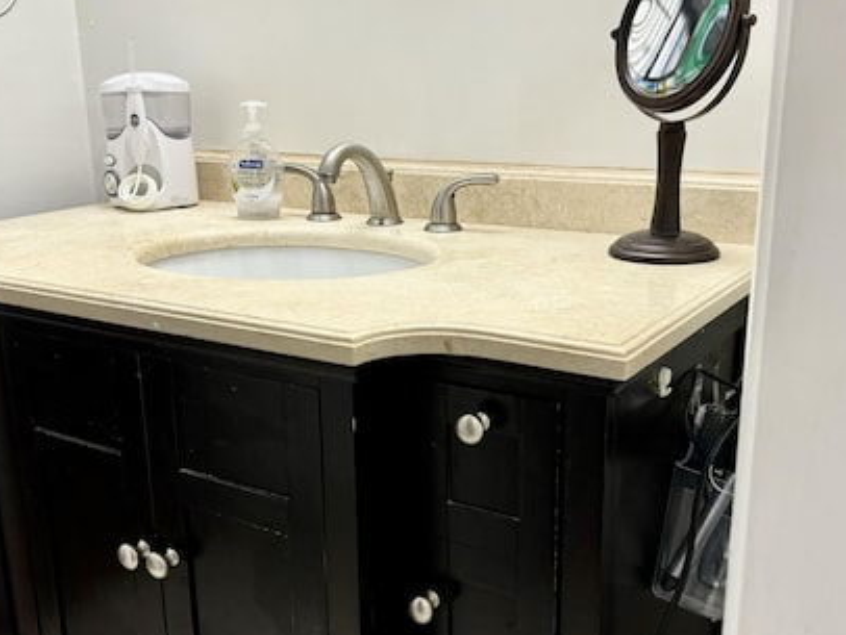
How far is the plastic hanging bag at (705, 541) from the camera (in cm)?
96.7
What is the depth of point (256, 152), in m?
1.45
